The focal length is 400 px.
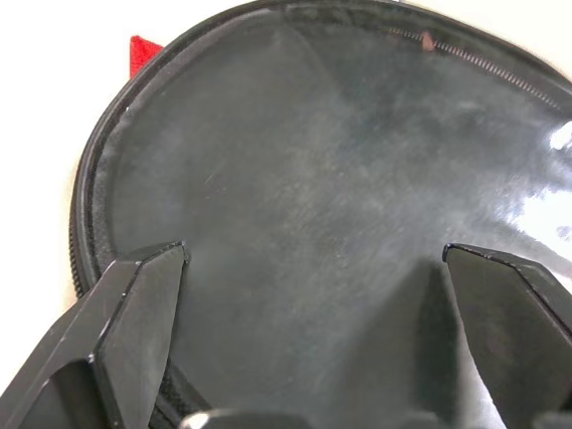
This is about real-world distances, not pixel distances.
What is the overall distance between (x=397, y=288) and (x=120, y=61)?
0.117m

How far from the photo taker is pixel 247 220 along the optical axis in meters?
0.119

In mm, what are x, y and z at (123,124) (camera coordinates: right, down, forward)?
(-53, -30, 130)

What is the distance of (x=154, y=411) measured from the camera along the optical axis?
8.6 centimetres

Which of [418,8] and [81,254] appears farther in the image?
[418,8]

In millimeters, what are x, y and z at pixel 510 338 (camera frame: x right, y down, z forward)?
(45, 25, 78)

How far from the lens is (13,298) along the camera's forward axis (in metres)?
0.095

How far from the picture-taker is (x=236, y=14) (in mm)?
166

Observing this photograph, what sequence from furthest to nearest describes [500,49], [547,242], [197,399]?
[500,49]
[547,242]
[197,399]

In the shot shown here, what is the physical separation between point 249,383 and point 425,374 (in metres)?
0.045

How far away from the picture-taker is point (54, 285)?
0.311 feet

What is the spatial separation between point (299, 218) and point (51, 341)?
75 millimetres

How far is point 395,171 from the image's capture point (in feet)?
0.450

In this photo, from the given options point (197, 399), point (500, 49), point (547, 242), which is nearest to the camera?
point (197, 399)

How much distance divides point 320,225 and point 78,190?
0.070m

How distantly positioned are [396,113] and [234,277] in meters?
0.092

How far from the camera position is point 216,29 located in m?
0.160

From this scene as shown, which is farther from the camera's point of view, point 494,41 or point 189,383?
point 494,41

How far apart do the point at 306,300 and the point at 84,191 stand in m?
0.070

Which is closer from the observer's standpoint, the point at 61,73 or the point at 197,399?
the point at 197,399

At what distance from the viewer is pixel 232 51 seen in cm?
15.8

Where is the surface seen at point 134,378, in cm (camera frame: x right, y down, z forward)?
(-2.7, 3.0, 7.1)

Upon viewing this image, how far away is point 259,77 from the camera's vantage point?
6.02 inches
